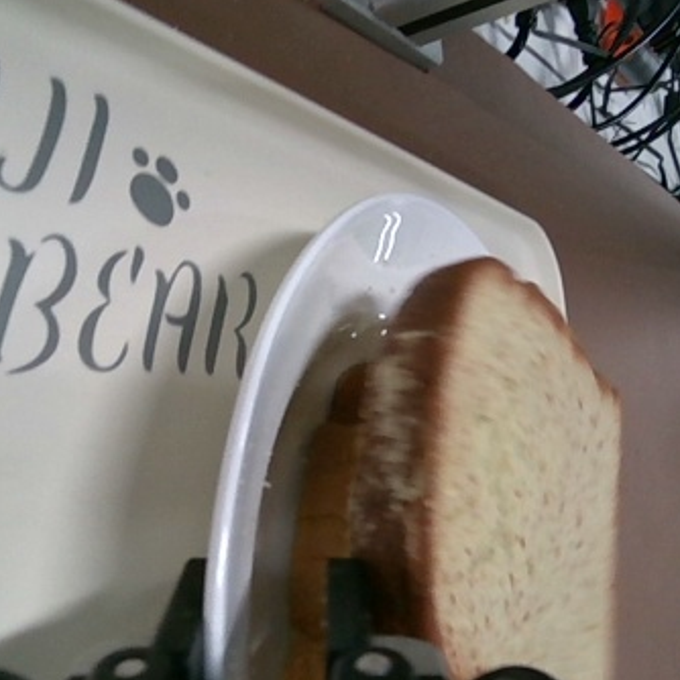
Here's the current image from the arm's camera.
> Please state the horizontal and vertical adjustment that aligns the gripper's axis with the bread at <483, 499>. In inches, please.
right 1.7 inches, up 0.8 inches
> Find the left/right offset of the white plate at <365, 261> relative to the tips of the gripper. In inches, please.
right 0.8 inches
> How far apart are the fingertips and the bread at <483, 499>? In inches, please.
1.9 inches
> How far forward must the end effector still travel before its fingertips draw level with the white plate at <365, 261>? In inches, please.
1.8 inches
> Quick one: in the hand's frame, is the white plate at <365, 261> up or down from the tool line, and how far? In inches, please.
up 2.8 inches
